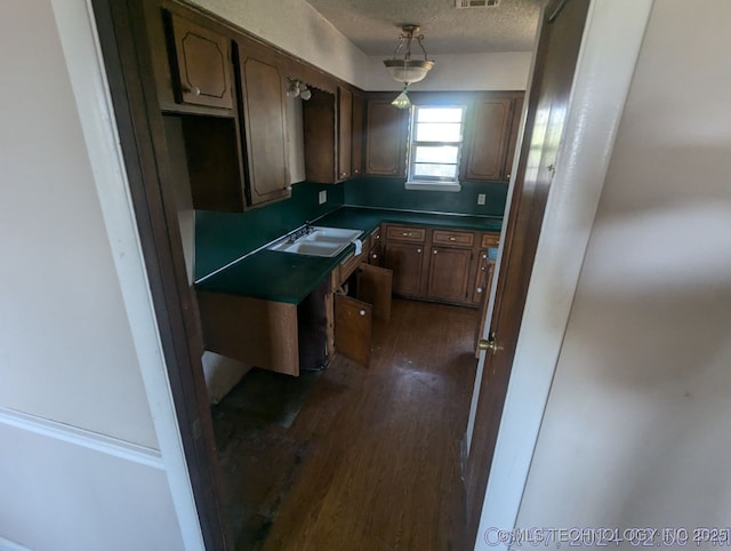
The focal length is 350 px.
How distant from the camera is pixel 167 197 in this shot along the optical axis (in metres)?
0.74

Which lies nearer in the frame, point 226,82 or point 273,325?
point 226,82

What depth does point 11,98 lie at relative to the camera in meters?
0.68

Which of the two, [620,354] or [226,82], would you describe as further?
[226,82]

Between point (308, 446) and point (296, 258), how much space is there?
1167 mm

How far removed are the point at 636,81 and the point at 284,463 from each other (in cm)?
205

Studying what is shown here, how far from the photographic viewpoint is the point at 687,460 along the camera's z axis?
573mm

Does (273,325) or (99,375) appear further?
(273,325)

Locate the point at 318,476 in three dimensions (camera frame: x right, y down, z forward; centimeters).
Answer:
(-25, 104, 180)

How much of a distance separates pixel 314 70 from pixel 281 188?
0.91 meters

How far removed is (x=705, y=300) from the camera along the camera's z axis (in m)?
0.51

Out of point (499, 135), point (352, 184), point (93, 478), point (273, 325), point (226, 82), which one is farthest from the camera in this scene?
point (352, 184)

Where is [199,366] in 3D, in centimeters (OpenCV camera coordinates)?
(-44, 24, 91)

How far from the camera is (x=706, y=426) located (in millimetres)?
548

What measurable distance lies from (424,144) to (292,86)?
5.91 ft

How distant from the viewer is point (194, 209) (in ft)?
6.12

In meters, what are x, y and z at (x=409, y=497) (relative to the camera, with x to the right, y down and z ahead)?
(0.22, 1.09, 1.71)

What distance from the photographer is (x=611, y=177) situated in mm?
518

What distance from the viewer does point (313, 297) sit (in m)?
2.42

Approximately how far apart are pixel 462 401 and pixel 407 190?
236 cm

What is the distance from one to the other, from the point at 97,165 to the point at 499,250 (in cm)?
138

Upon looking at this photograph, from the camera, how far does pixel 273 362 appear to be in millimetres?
2047

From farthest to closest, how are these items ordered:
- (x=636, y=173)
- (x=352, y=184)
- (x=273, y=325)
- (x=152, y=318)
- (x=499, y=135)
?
(x=352, y=184) > (x=499, y=135) > (x=273, y=325) > (x=152, y=318) > (x=636, y=173)
